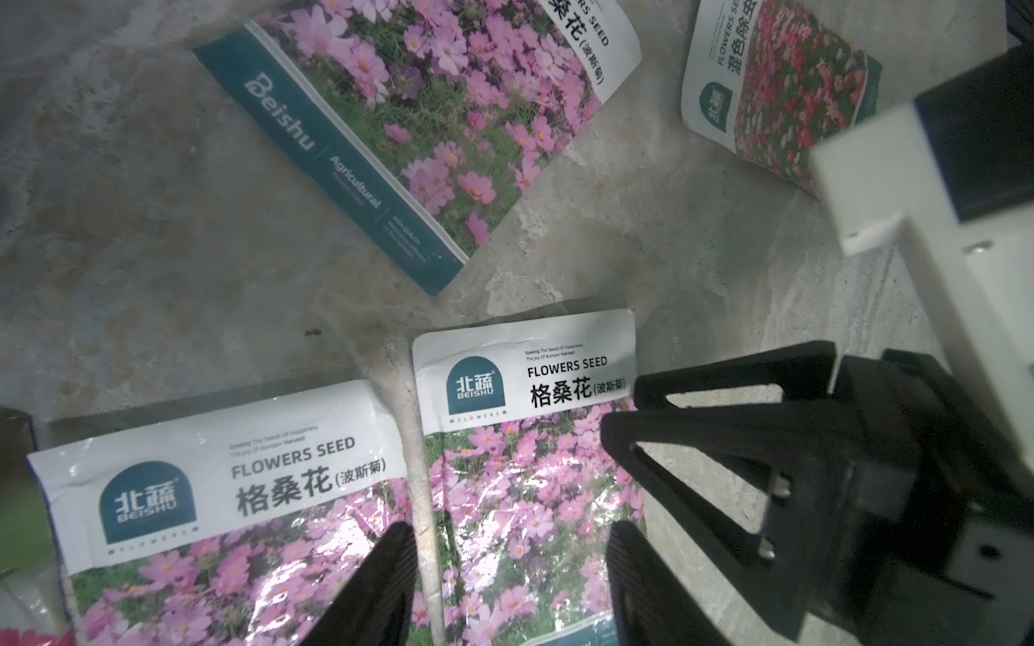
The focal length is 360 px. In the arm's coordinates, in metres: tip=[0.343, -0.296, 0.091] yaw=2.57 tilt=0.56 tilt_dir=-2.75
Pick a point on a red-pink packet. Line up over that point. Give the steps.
Red-pink packet: pixel (779, 89)
Spot straight below the gripper: (454, 444)
Offset right in the image ≈ 0.206 m
Offset up in the image ≈ 0.190 m
Image right, in the arm's axes = (cos(yaw), sin(yaw)) = (cos(2.57), sin(2.57)) = (-0.841, 0.541)
Image up, in the arm's axes = (-sin(yaw), cos(yaw)) = (-0.541, -0.841)
Move = offset right × image right + offset up × image up = 0.206 × (-0.841, 0.541) + 0.190 × (-0.541, -0.841) = (-0.276, -0.048) m
Goal = tip + move = (0.343, -0.296) + (-0.276, -0.048) = (0.067, -0.344) m
Length of the move = √((-0.276)² + (-0.048)²) = 0.280 m
Lined up already (within 0.02 m)? 0.280 ≥ 0.02, so no
